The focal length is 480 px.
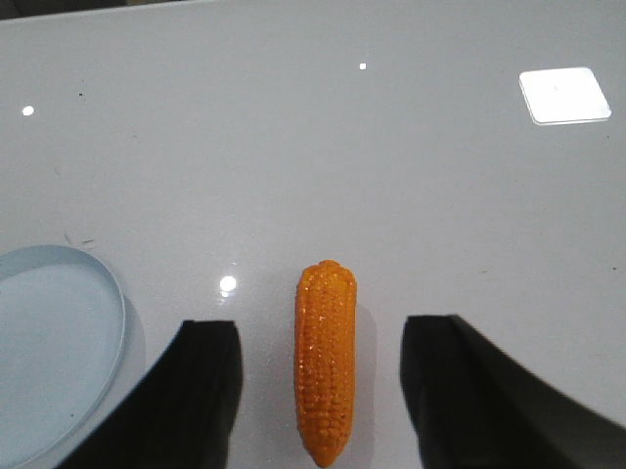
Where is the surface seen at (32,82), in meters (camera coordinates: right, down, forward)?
(-0.339, -0.172, 0.595)

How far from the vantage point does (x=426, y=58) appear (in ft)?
1.802

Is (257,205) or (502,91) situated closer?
(257,205)

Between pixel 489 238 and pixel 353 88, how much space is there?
22.9 cm

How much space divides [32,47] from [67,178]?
10.39 inches

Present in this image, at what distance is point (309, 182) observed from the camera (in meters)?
0.461

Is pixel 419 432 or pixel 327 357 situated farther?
pixel 327 357

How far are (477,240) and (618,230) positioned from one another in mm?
113

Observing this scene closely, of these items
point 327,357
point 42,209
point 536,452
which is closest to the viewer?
point 536,452

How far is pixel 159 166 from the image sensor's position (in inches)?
19.40

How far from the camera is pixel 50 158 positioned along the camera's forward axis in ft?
1.691

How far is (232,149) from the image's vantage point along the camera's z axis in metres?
0.497

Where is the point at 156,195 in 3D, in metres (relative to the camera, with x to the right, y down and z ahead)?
(-0.150, -0.027, 0.471)

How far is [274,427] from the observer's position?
34.0 centimetres

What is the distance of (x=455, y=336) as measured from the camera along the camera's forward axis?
10.3cm

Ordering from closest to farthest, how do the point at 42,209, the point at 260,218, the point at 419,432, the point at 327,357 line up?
the point at 419,432, the point at 327,357, the point at 260,218, the point at 42,209

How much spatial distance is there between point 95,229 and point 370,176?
0.263 m

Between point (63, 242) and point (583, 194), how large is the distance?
18.45 inches

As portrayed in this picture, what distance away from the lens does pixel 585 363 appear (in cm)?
34.2

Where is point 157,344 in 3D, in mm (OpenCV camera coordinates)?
(-120, 96, 383)

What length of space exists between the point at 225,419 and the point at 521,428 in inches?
2.07

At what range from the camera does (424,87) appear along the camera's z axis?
52.2 cm

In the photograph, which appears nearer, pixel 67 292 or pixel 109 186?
pixel 67 292
